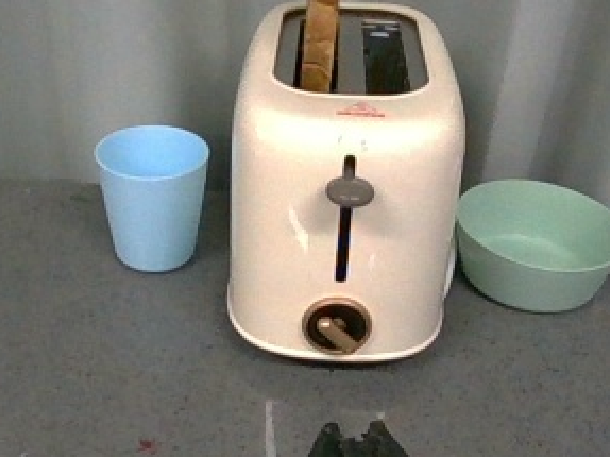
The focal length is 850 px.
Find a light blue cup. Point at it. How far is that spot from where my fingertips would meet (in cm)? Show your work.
Where the fingertips would meet: pixel (339, 455), depth ≈ 10.2 cm
Light blue cup: pixel (164, 222), depth ≈ 57.7 cm
Forward = object depth − fingertip depth = 57.7 − 10.2 = 47.5 cm
Right of the fingertips ≈ -7.7 cm
Down from the fingertips ≈ -5.8 cm
Distance = √(forward² + right² + down²) = √(47.5² + (-7.7)² + (-5.8)²) = 48.5 cm
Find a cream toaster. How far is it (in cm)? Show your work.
Position in the image: (343, 168)
Edge pixels: (233, 178), (458, 186)
Size in the image = √((458 − 233)² + (186 − 178)²) = 225 px
Actual size ≈ 12.2 cm
Distance = focal length × actual size / size in the image = 850 × 12.2 / 225 = 46.1 cm
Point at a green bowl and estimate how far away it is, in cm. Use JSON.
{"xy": [543, 243], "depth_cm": 64.9}
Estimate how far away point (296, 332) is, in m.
0.498
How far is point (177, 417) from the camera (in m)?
0.486
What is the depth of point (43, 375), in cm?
51.2
